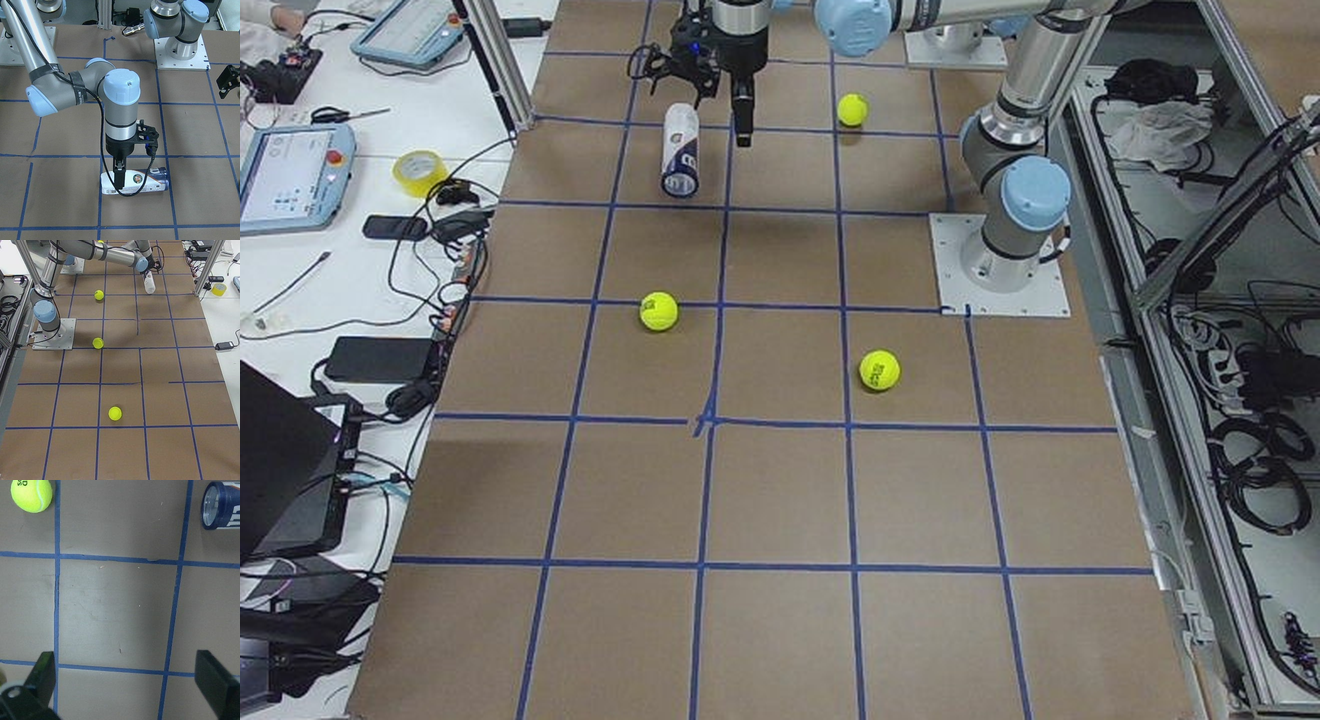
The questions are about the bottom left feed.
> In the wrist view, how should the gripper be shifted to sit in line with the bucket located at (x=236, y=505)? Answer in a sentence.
To face the bucket located at (x=236, y=505) head-on, the hand should translate 7.1 in right and 5.5 in up.
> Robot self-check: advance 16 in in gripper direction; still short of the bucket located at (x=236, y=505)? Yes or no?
no
